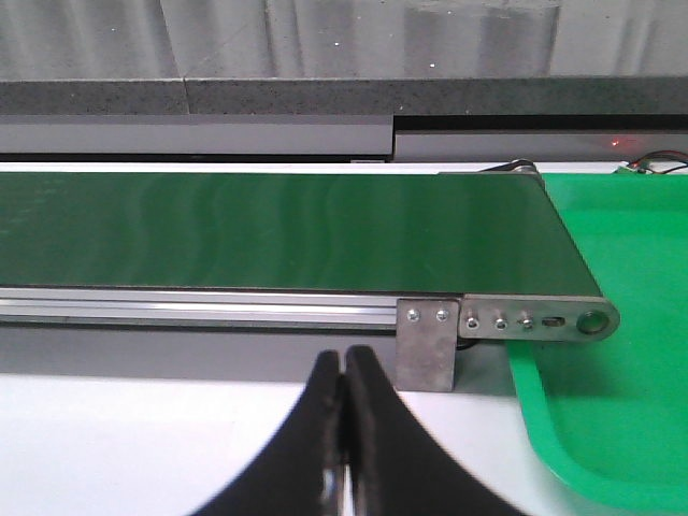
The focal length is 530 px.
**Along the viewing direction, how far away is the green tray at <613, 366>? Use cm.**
32.4 centimeters

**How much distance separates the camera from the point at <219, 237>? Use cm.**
33.8 centimeters

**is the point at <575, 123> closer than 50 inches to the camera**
Yes

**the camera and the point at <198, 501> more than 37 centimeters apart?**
No

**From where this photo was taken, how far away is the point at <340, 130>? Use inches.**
22.9 inches

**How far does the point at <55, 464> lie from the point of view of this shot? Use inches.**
11.0 inches

